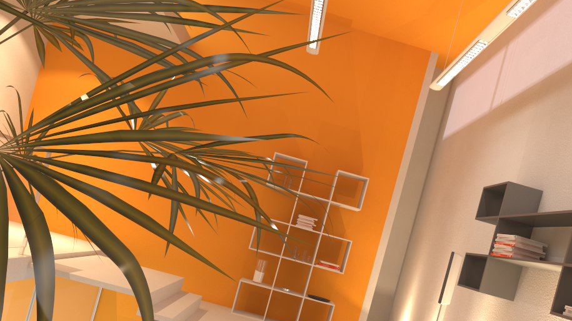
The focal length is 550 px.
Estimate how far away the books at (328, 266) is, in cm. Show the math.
Edge pixels: (317, 263), (340, 268)
Real span ≈ 29.0 cm
Span in the image = √((340 - 317)² + (268 - 263)²) = 24 px
Distance from the camera = focal length · real span / span in the image = 550 · 29.0 / 24 = 664.6 cm
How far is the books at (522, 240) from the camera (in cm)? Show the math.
Edge pixels: (497, 236), (547, 244)
Real span ≈ 33.0 cm
Span in the image = √((547 - 497)² + (244 - 236)²) = 51 px
Distance from the camera = focal length · real span / span in the image = 550 · 33.0 / 51 = 355.9 cm
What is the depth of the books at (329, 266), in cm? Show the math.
Edge pixels: (317, 263), (339, 268)
Real span ≈ 27.3 cm
Span in the image = √((339 - 317)² + (268 - 263)²) = 23 px
Distance from the camera = focal length · real span / span in the image = 550 · 27.3 / 23 = 652.8 cm
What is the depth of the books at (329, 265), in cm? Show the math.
Edge pixels: (318, 262), (339, 268)
Real span ≈ 27.4 cm
Span in the image = √((339 - 318)² + (268 - 262)²) = 22 px
Distance from the camera = focal length · real span / span in the image = 550 · 27.4 / 22 = 685.0 cm
